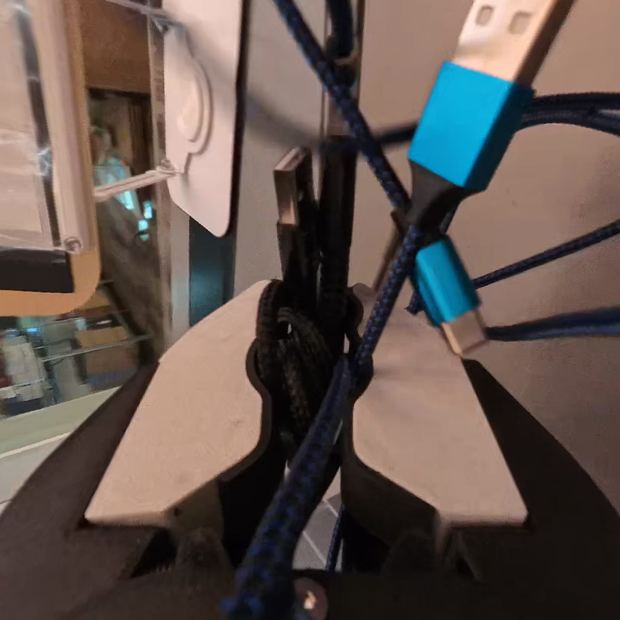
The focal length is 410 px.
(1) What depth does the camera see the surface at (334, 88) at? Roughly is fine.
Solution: 9 centimetres
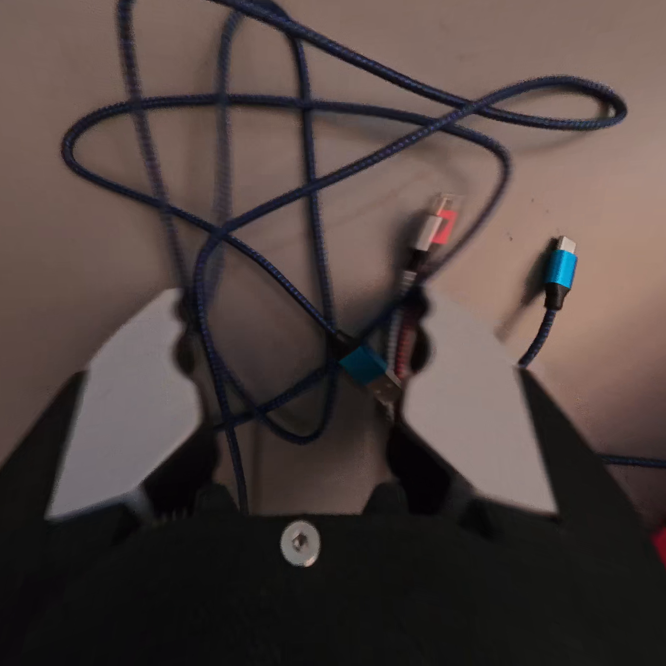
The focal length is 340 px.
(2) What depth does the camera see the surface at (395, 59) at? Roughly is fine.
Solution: 13 centimetres
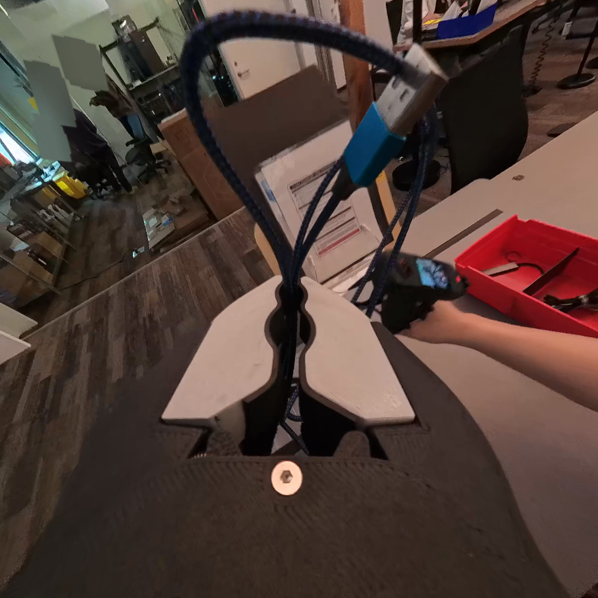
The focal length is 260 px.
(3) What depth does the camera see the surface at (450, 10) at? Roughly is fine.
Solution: 178 centimetres
